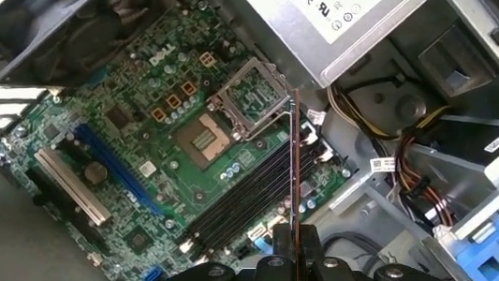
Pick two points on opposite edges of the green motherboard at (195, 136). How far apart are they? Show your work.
Real span ≈ 24.8 cm
Edge pixels: (77, 243), (272, 68)
Span in the image = sqrt((272 - 77)^2 + (243 - 68)^2) = 262 px
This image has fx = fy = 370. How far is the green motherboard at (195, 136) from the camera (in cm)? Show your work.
Distance = focal length * real span / span in the image = 370 * 24.8 / 262 = 35.0 cm
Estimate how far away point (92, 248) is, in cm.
35.0
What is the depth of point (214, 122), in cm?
34.1
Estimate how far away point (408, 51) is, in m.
0.34
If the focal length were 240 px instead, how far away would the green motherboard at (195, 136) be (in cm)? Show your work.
Distance = focal length * real span / span in the image = 240 * 24.8 / 262 = 22.7 cm
